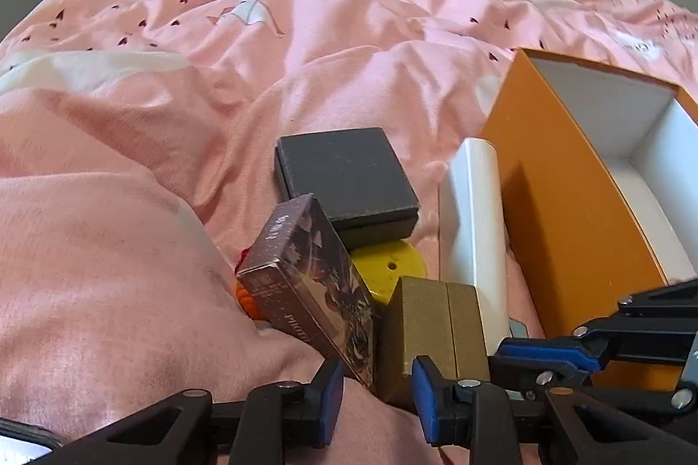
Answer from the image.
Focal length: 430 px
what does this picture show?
a few small boxes, a long white object and a yellow round thing sit on a pink bedspread next to an open orange box, with black and blue gripper fingers reaching in from the bottom.
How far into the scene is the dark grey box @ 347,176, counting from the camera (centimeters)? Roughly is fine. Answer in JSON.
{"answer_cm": 25}
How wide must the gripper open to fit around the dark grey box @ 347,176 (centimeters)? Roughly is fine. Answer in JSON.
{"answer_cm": 8}
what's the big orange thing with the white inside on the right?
an open box
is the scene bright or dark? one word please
bright
